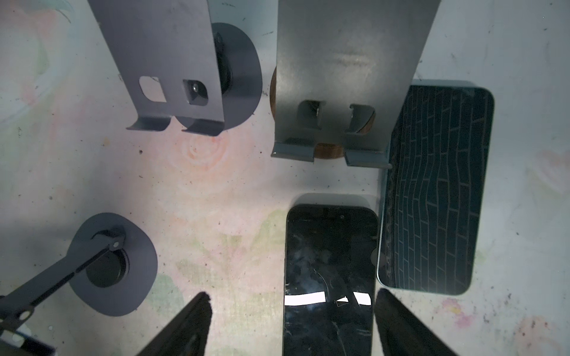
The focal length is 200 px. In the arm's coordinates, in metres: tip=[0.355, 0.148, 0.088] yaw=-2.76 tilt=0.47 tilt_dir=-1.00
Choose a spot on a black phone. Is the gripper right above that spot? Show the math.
Black phone: at (331, 240)
Going straight down, the gripper lands at: (295, 252)
Offset right in the image ≈ 0.027 m
Offset up in the image ≈ 0.009 m
Image right, in the arm's axes = (cos(yaw), sin(yaw)) = (cos(-2.76), sin(-2.76)) = (-0.928, -0.372)
Image up, in the arm's axes = (-sin(yaw), cos(yaw)) = (0.372, -0.928)
Move = offset right × image right + offset up × image up = 0.027 × (-0.928, -0.372) + 0.009 × (0.372, -0.928) = (-0.022, -0.018) m
Goal = tip + move = (0.355, 0.148) + (-0.022, -0.018) = (0.333, 0.130) m
Length of the move = √((-0.022)² + (-0.018)²) = 0.028 m
Lined up (within 0.02 m)? 0.028 ≥ 0.02, so no
